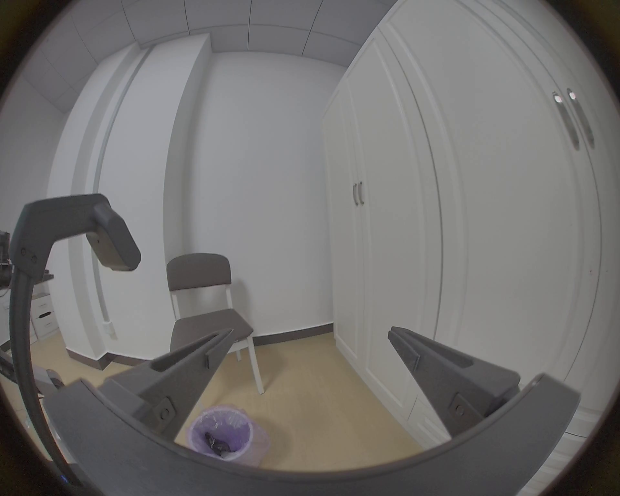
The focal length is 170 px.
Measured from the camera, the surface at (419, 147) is 39 cm away.
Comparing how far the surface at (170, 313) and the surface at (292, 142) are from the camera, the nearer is the surface at (170, 313).
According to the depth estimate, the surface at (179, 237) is 98 cm from the camera.
